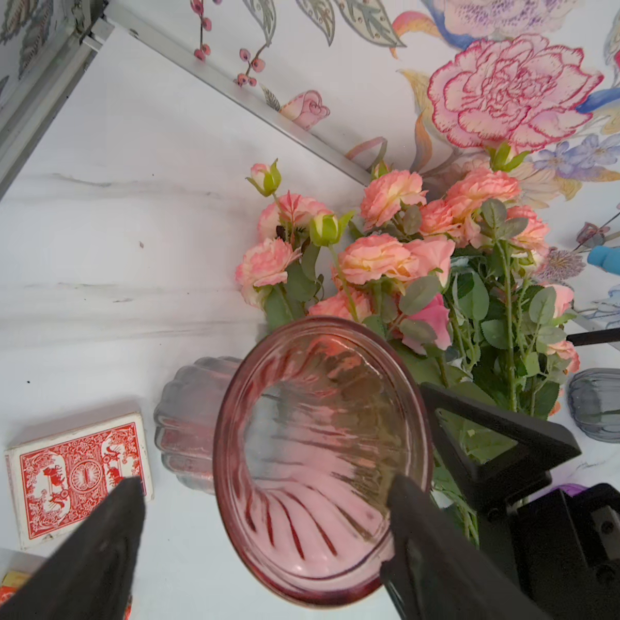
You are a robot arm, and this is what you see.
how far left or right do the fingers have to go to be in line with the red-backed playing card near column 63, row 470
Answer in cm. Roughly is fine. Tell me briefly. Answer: My estimate is 15 centimetres to the left.
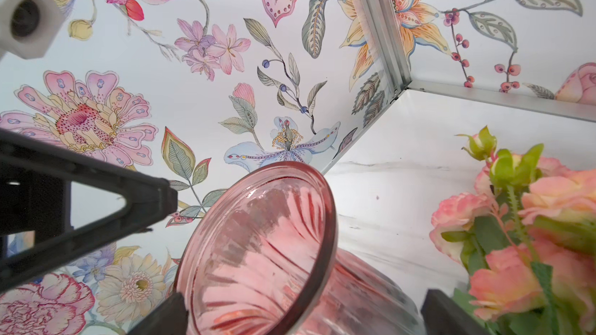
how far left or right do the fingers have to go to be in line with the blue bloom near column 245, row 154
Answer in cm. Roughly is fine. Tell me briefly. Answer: My estimate is 11 centimetres to the left.
